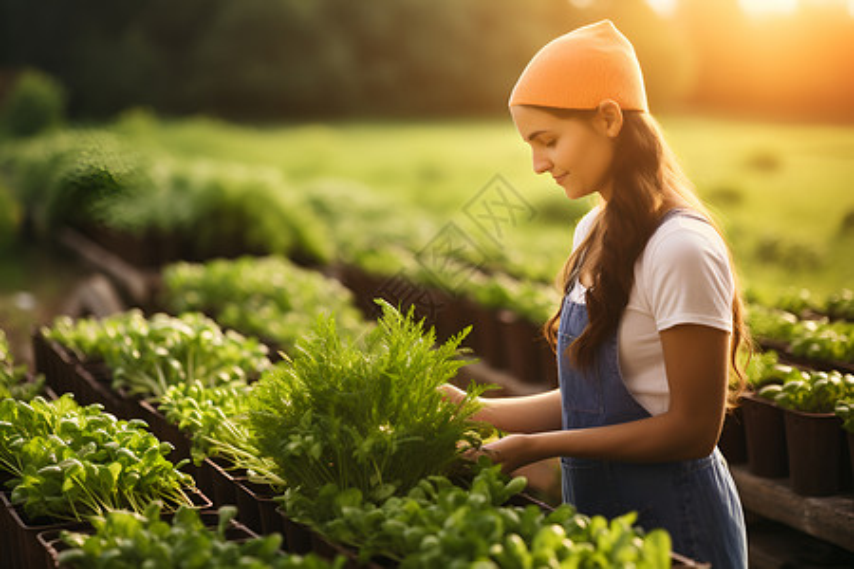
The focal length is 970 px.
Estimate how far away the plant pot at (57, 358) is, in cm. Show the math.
Endpoints: (31, 340), (75, 394)
Real size ≈ 23.1 cm
Size in pixels = √((75 − 31)² + (394 − 340)²) = 70 px
Depth = focal length × real size ÷ size in pixels = 970 × 23.1 ÷ 70 = 320.1 cm
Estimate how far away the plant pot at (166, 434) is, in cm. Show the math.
Endpoints: (142, 400), (188, 459)
Real size ≈ 18.0 cm
Size in pixels = √((188 − 142)² + (459 − 400)²) = 75 px
Depth = focal length × real size ÷ size in pixels = 970 × 18.0 ÷ 75 = 232.8 cm
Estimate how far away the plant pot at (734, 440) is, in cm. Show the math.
Endpoints: (734, 409), (738, 465)
Real size ≈ 17.2 cm
Size in pixels = √((738 − 734)² + (465 − 409)²) = 56 px
Depth = focal length × real size ÷ size in pixels = 970 × 17.2 ÷ 56 = 297.9 cm
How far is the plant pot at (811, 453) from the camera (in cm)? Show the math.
Endpoints: (813, 413), (820, 497)
Real size ≈ 22.0 cm
Size in pixels = √((820 − 813)² + (497 − 413)²) = 84 px
Depth = focal length × real size ÷ size in pixels = 970 × 22.0 ÷ 84 = 254.0 cm
